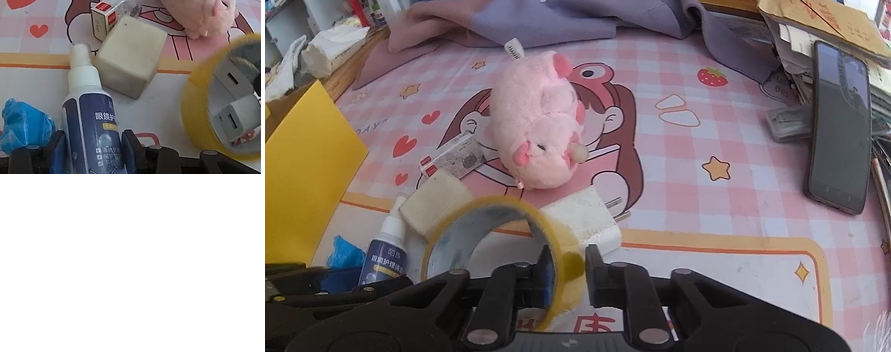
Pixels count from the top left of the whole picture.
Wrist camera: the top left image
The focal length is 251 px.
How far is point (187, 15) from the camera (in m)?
0.21
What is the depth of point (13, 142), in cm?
12.6
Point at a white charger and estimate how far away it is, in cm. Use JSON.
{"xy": [239, 116], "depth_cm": 13.2}
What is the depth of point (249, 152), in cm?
13.1
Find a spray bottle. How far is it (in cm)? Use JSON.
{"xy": [94, 133], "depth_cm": 13.1}
